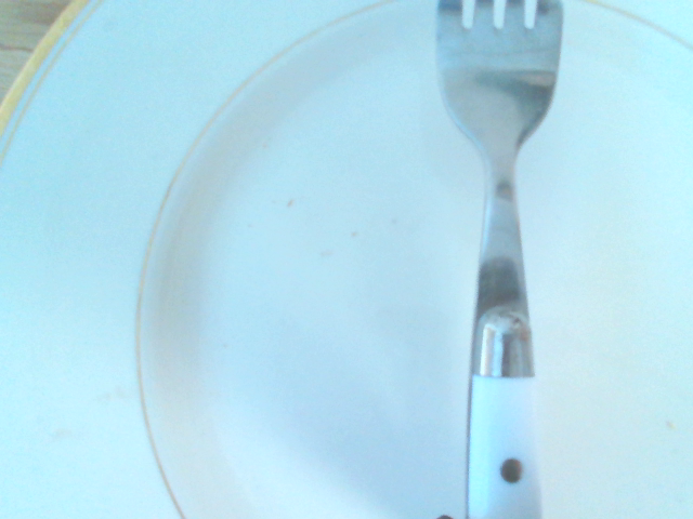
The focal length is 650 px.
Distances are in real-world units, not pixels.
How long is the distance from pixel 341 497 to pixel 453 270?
2.43 inches

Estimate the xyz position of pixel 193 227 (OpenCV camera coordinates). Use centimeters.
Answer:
(-4.0, -0.7, 16.9)

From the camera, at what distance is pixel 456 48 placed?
6.30 inches

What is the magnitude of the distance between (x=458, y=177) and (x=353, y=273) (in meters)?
0.036

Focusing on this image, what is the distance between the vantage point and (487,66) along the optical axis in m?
0.159

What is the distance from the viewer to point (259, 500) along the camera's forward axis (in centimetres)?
16.0

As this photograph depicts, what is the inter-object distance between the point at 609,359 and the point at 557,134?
58mm

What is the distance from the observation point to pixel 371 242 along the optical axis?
167mm

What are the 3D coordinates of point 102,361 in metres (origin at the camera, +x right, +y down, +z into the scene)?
(-0.059, 0.026, 0.159)

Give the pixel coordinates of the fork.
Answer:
[500, 216]

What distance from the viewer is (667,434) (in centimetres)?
15.9

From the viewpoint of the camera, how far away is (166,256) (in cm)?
16.7

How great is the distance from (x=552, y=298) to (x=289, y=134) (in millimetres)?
79

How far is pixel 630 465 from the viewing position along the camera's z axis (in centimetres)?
15.9

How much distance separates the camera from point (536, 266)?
16.6 centimetres
